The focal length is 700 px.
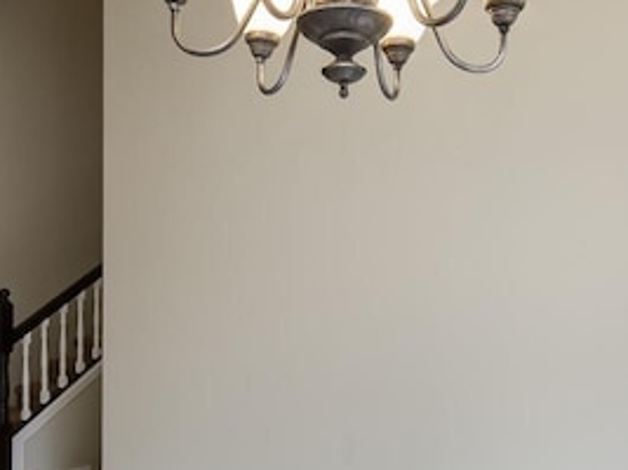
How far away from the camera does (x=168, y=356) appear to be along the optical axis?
11.9 ft

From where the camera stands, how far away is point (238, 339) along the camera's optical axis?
11.0 ft

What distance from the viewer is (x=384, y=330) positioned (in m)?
2.93

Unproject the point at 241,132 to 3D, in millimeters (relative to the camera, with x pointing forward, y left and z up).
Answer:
(3461, 354, 477)

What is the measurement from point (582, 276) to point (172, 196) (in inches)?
83.0

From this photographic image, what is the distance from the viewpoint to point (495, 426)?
2.63 metres

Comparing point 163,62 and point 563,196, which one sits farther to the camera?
point 163,62

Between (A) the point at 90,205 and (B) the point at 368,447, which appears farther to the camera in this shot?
(A) the point at 90,205

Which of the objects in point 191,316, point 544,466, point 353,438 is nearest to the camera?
point 544,466

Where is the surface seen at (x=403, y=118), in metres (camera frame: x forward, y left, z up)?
(2.97, -0.37, 0.46)

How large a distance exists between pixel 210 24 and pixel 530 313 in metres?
2.18

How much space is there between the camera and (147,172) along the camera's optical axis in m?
3.84

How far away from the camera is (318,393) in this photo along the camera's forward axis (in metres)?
3.09

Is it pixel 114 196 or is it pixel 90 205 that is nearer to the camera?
pixel 114 196

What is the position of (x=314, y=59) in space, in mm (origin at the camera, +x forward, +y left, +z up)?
(3266, 2, 767)

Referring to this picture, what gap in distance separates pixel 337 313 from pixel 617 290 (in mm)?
1150

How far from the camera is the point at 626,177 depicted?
2469mm

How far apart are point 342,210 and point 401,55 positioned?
128 cm

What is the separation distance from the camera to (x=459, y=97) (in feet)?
9.32

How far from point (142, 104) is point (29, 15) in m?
2.53

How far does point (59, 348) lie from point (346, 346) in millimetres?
2945

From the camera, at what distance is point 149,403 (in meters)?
3.71

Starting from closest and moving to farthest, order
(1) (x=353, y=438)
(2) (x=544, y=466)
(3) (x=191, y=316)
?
1. (2) (x=544, y=466)
2. (1) (x=353, y=438)
3. (3) (x=191, y=316)
